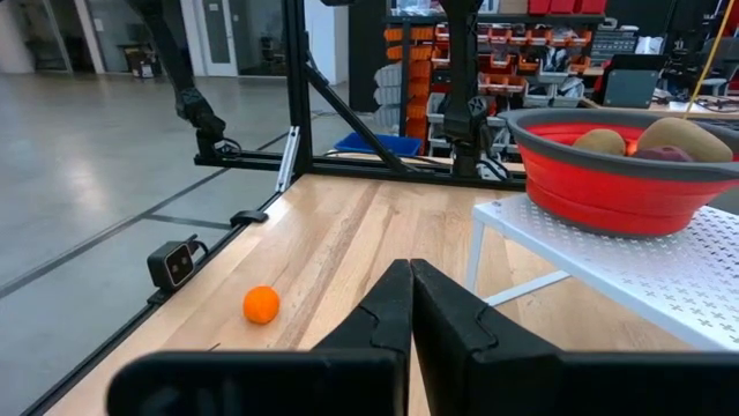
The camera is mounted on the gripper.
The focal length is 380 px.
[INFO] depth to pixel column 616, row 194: 0.287 metres
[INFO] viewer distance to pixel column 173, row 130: 4.293 metres
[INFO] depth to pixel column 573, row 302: 0.457 metres
